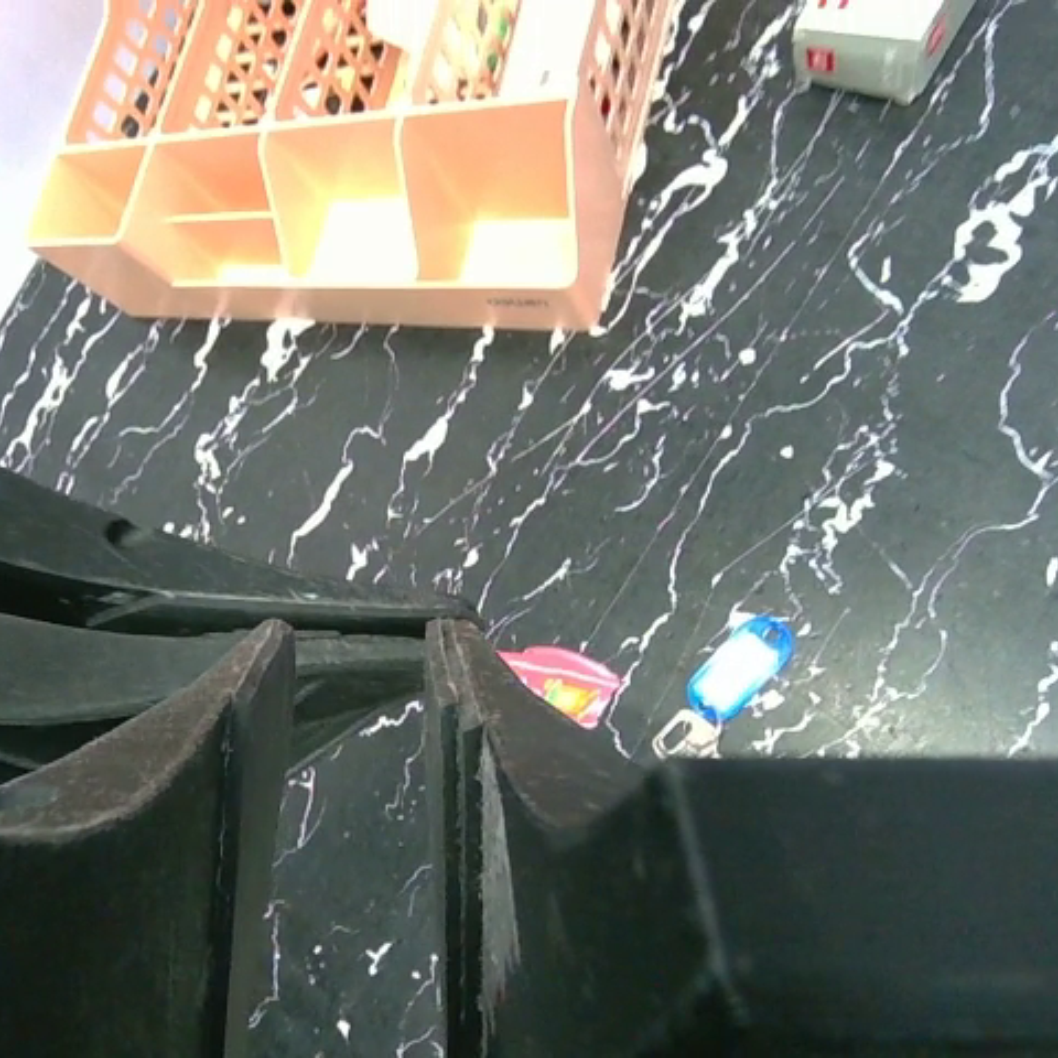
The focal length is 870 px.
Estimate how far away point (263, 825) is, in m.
0.114
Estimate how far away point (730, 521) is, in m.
0.367
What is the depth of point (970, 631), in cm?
31.6
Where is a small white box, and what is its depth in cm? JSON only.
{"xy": [860, 45], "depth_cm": 36.8}
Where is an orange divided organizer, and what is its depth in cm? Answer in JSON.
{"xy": [263, 164], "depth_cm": 43.3}
